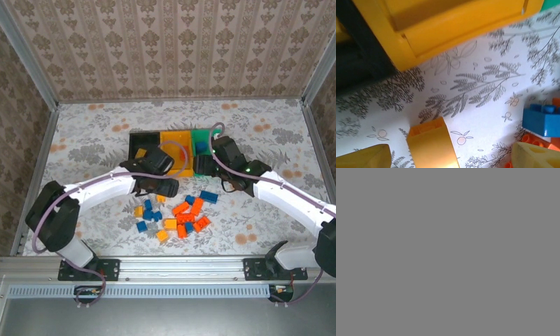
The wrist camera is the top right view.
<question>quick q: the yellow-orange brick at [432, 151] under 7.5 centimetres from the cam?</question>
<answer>no</answer>
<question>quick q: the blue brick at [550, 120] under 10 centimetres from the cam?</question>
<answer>no</answer>
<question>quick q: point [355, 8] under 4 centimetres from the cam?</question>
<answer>no</answer>
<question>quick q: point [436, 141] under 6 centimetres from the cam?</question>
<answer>no</answer>
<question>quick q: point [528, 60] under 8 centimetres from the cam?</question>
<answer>no</answer>
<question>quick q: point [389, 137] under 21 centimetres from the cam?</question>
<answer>yes</answer>
